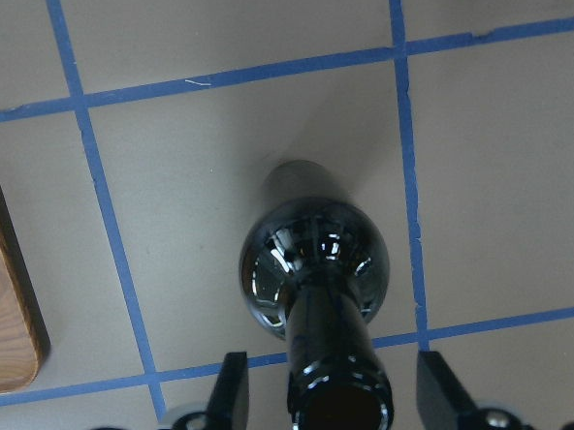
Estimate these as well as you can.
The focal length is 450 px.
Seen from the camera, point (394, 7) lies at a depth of 0.33 metres.
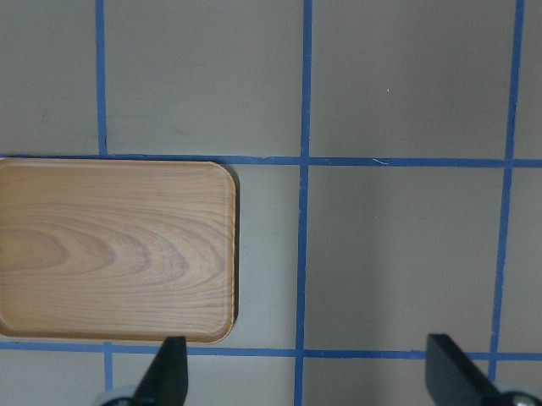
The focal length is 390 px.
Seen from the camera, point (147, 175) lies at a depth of 0.48 metres.
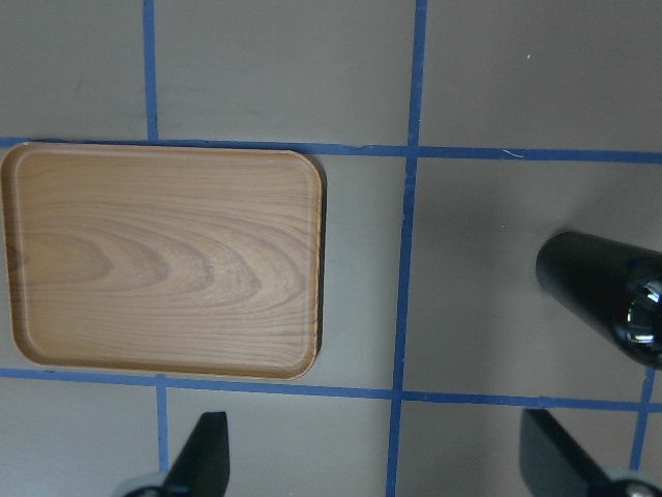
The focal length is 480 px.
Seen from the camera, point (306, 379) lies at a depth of 0.49 metres.
